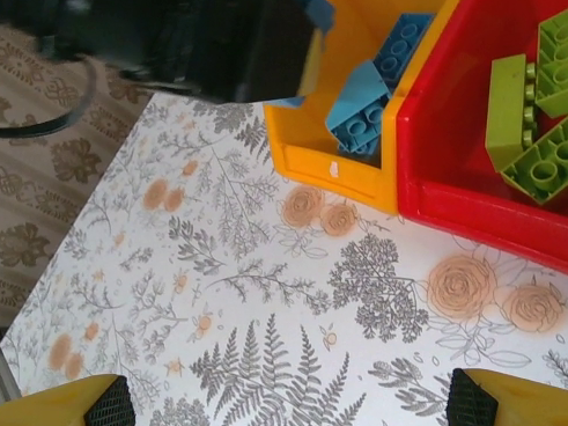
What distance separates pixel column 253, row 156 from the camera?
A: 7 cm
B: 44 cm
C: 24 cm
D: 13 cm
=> B
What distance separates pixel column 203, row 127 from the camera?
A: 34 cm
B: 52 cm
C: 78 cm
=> B
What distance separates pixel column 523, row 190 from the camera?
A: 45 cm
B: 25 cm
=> B
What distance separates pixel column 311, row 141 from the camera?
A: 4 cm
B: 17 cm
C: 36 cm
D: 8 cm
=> C
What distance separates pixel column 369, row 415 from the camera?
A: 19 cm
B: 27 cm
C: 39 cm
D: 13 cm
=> B
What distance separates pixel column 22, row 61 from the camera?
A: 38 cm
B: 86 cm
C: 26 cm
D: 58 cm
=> D
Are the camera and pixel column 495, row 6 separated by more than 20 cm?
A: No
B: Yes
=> B
